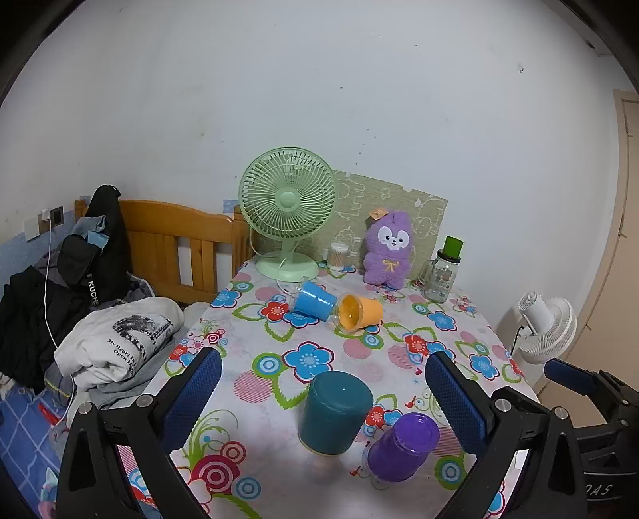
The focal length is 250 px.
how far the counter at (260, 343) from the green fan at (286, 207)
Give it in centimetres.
27.7 cm.
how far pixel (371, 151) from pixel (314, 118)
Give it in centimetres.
19.0 cm.
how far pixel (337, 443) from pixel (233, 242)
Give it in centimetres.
64.7 cm.
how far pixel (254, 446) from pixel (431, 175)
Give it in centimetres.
76.7 cm.
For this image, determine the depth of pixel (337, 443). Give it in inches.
8.5 in.
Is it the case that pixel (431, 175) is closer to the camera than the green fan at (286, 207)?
No.
